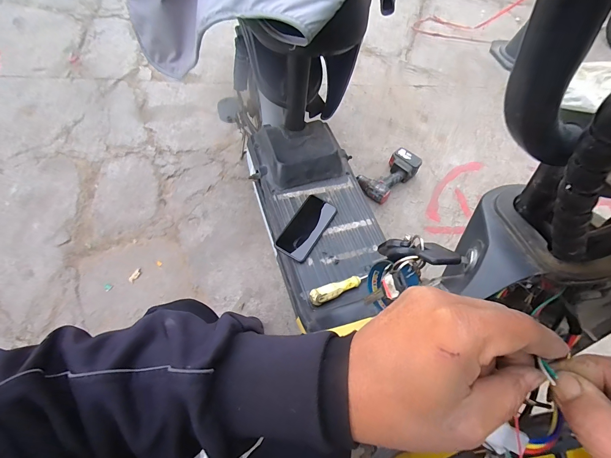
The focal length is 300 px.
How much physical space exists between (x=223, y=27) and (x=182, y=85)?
1.048 ft

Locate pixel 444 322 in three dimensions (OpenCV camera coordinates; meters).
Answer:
(0.069, 0.047, 0.149)

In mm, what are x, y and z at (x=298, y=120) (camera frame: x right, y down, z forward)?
(-17, -268, 737)

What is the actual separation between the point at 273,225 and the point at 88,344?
0.51 metres

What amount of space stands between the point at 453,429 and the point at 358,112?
1.37m

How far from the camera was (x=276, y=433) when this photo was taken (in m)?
0.17

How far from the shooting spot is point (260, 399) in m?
0.18

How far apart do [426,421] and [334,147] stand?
66.4 cm

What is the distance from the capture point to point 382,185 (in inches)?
43.64

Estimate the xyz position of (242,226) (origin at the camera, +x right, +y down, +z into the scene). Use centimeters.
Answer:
(-22.1, -0.9, 104.3)

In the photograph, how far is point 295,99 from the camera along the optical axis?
674 millimetres

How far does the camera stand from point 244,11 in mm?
388

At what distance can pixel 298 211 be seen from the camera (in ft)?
2.29

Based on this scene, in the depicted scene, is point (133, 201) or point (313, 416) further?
point (133, 201)

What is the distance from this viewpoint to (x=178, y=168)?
1.12m

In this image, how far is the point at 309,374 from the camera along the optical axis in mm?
176

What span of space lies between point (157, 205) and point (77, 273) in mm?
309

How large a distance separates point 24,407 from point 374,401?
0.693ft

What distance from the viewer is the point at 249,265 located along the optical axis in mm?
969

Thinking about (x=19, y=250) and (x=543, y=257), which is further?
(x=19, y=250)

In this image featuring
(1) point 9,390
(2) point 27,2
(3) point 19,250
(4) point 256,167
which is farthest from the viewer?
(2) point 27,2

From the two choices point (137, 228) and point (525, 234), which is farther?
point (137, 228)

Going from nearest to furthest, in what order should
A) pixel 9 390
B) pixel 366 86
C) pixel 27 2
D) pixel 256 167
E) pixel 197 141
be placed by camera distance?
pixel 9 390
pixel 256 167
pixel 197 141
pixel 366 86
pixel 27 2
